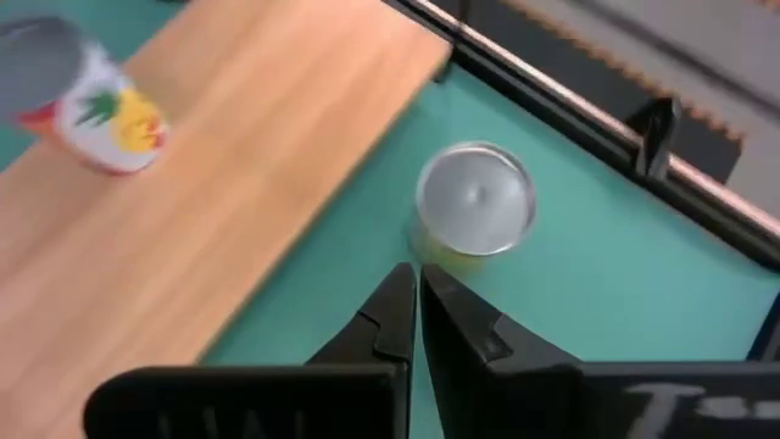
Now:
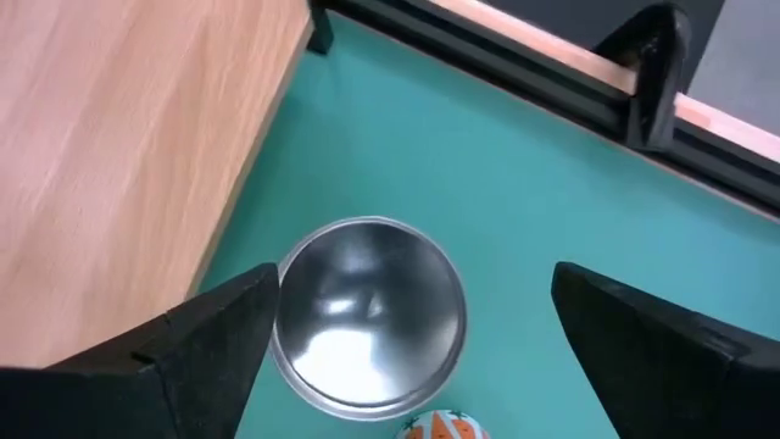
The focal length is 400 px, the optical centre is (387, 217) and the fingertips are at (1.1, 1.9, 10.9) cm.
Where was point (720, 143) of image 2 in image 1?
[695, 186]
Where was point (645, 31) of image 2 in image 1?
[652, 109]
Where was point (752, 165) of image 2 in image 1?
[714, 203]
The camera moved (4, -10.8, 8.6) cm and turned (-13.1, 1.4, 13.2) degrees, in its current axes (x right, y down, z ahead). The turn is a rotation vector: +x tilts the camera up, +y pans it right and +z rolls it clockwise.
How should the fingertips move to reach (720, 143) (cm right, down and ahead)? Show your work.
In image 1: (695, 186)
Lens distortion: small
Corrected for the turn = (695, 186) rotated by (13.1, -1.4, -13.2) degrees = (673, 19)
Shift in y = 19 - 143 = -124 px
Pixels from centre = 19 - 217 = -198 px
Depth = (focal length * move down - pixels from centre * move ahead) / shift = (400 * (-10.8) - (-198) * 8.6) / (-124) = (-4320 - (-1702.8)) / (-124) = -2617.2 / (-124) = 21.1 cm
Right of the camera ~ 17.9 cm
Down from the camera ~ -4.0 cm
Offset = (right, down, depth) - fingertips = (17.9, -4.0, 21.1) - (1.1, 1.9, 10.9) = (16.8, -5.9, 10.2) cm
Between the fingers? no
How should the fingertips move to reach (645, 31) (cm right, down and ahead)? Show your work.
In image 1: (652, 109)
Lens distortion: small
Corrected for the turn = (652, 109) rotated by (13.1, -1.4, -13.2) degrees = (622, -59)
Shift in y = -59 - 31 = -90 px
Pixels from centre = -59 - 217 = -276 px
Depth = (focal length * move down - pixels from centre * move ahead) / shift = (400 * (-10.8) - (-276) * 8.6) / (-90) = (-4320 - (-2373.6)) / (-90) = -1946.4 / (-90) = 21.6 cm
Right of the camera ~ 14.1 cm
Down from the camera ~ -10.3 cm
Offset = (right, down, depth) - fingertips = (14.1, -10.3, 21.6) - (1.1, 1.9, 10.9) = (13.0, -12.2, 10.7) cm
Between the fingers? no
